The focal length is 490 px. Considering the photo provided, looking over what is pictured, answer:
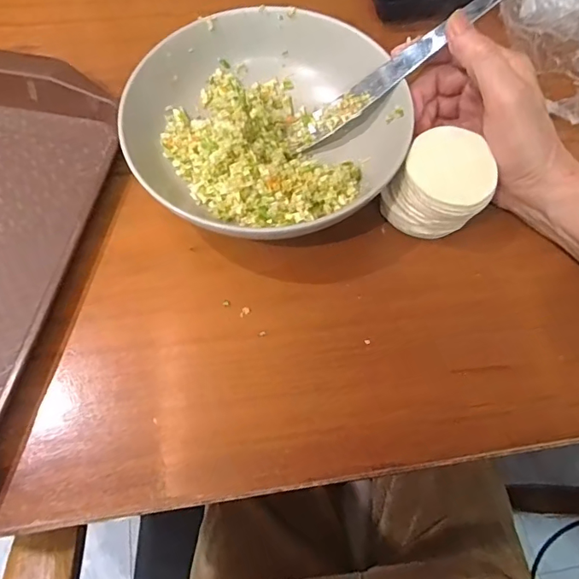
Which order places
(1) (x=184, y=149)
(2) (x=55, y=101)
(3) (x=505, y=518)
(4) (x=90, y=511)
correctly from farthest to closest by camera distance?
(3) (x=505, y=518), (2) (x=55, y=101), (1) (x=184, y=149), (4) (x=90, y=511)

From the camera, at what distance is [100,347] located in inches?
12.63

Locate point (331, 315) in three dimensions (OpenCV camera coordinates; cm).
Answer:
(2.8, 1.8, 32.6)

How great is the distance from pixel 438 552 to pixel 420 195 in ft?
1.331

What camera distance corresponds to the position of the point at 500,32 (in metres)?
0.431

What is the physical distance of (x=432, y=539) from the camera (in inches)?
20.73

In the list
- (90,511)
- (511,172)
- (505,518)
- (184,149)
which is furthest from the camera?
(505,518)

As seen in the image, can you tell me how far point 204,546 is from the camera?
53.6 cm

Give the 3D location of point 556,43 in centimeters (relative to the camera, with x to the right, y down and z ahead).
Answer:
(20.2, -18.6, 36.7)

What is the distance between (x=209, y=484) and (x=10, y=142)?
1.011ft

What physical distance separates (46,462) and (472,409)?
0.263 m

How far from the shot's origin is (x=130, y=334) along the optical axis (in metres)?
0.325

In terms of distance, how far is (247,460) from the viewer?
294 mm

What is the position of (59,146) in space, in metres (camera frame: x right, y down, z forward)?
(-0.183, -0.114, 0.386)

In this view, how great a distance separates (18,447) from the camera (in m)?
0.294

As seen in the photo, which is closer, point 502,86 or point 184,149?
point 502,86

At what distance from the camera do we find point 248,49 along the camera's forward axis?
0.385 metres

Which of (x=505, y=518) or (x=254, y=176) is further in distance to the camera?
(x=505, y=518)

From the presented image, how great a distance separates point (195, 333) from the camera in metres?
0.325

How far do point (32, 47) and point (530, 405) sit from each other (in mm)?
503

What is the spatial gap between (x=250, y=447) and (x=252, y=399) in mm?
29

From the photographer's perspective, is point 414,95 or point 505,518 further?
point 505,518

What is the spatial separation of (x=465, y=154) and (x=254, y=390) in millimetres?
207
